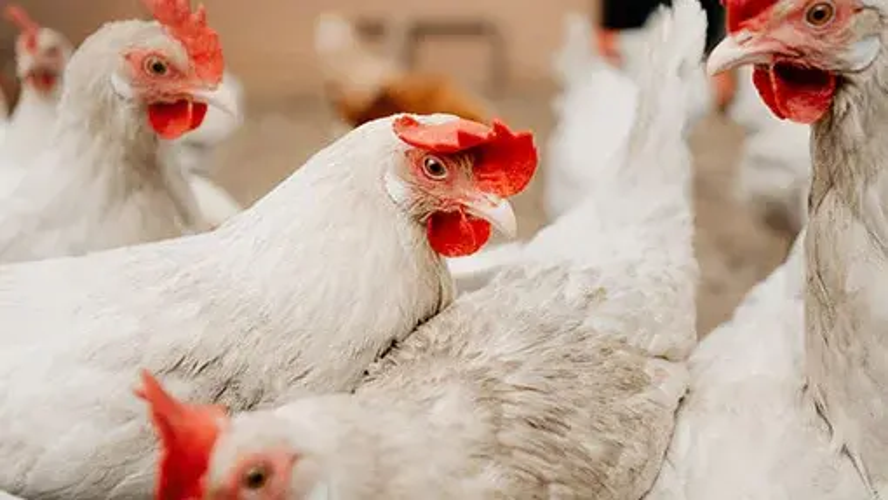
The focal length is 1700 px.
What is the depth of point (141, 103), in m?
1.758
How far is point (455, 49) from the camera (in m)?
3.940
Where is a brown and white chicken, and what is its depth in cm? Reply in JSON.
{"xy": [382, 81], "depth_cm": 290.4}
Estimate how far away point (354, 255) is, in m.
1.620
